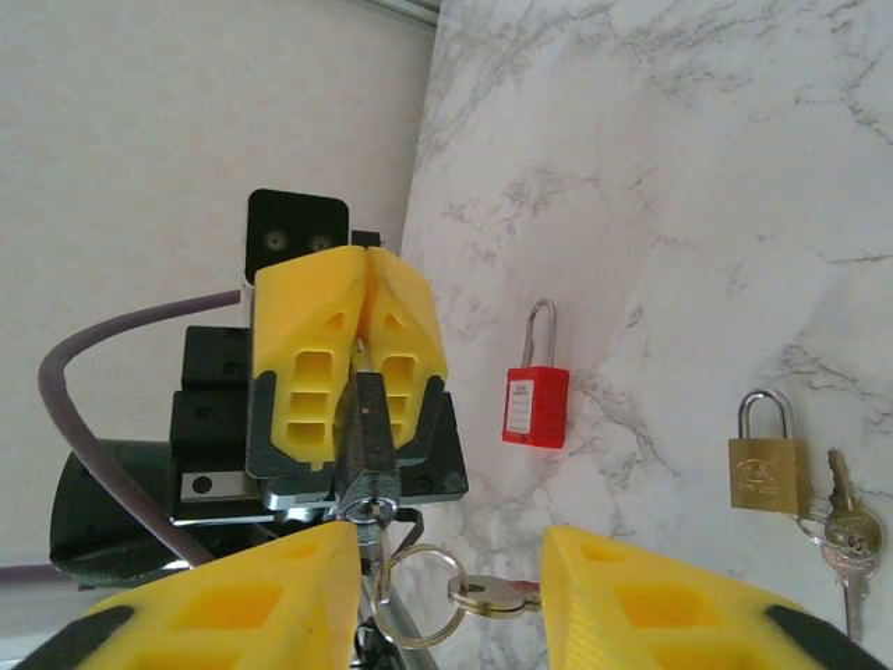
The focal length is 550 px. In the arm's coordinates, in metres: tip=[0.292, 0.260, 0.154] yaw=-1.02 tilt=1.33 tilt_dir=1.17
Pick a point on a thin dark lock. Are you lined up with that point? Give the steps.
Thin dark lock: pixel (366, 426)
Spot straight below the gripper: right of the image
Gap right in the image ~ -0.024 m
Gap up in the image ~ 0.029 m
Image right, in the arm's axes = (cos(yaw), sin(yaw)) = (cos(-1.02), sin(-1.02)) = (0.523, -0.852)
Image up, in the arm's axes = (-sin(yaw), cos(yaw)) = (0.852, 0.523)
Move = gap right * image right + gap up * image up = -0.024 * (0.523, -0.852) + 0.029 * (0.852, 0.523) = (0.012, 0.036) m
New position = tip + move = (0.292, 0.260) + (0.012, 0.036) = (0.304, 0.296) m
Distance to move = sqrt(0.012**2 + 0.036**2) = 0.038 m
Lined up (within 0.02 m)? 0.038 >= 0.02, so no
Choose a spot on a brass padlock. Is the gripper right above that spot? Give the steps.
Brass padlock: pixel (766, 473)
Spot straight below the gripper: right of the image
Gap right in the image ~ -0.036 m
Gap up in the image ~ 0.035 m
Image right, in the arm's axes = (cos(yaw), sin(yaw)) = (cos(-1.02), sin(-1.02)) = (0.523, -0.852)
Image up, in the arm's axes = (-sin(yaw), cos(yaw)) = (0.852, 0.523)
Move = gap right * image right + gap up * image up = -0.036 * (0.523, -0.852) + 0.035 * (0.852, 0.523) = (0.011, 0.049) m
New position = tip + move = (0.292, 0.260) + (0.011, 0.049) = (0.303, 0.309) m
Distance to move = sqrt(0.011**2 + 0.049**2) = 0.050 m
Lined up (within 0.02 m)? 0.050 >= 0.02, so no
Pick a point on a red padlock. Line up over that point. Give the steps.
Red padlock: pixel (537, 398)
Spot straight below the gripper: right of the image
Gap right in the image ~ -0.154 m
Gap up in the image ~ 0.103 m
Image right, in the arm's axes = (cos(yaw), sin(yaw)) = (cos(-1.02), sin(-1.02)) = (0.523, -0.852)
Image up, in the arm's axes = (-sin(yaw), cos(yaw)) = (0.852, 0.523)
Move = gap right * image right + gap up * image up = -0.154 * (0.523, -0.852) + 0.103 * (0.852, 0.523) = (0.007, 0.185) m
New position = tip + move = (0.292, 0.260) + (0.007, 0.185) = (0.299, 0.445) m
Distance to move = sqrt(0.007**2 + 0.185**2) = 0.185 m
Lined up to begin with (within 0.02 m)? 0.185 >= 0.02, so no
